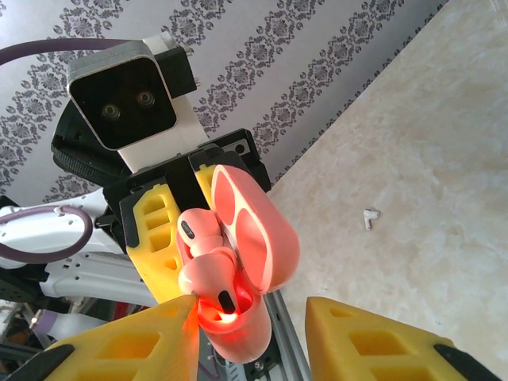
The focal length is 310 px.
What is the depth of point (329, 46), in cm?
65.9
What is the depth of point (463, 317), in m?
0.33
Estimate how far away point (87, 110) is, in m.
0.15
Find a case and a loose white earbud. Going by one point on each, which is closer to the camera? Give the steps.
Case: pixel (262, 231), depth ≈ 8.7 cm
Loose white earbud: pixel (369, 216), depth ≈ 47.2 cm
Depths: 8.7 < 47.2
Answer: case
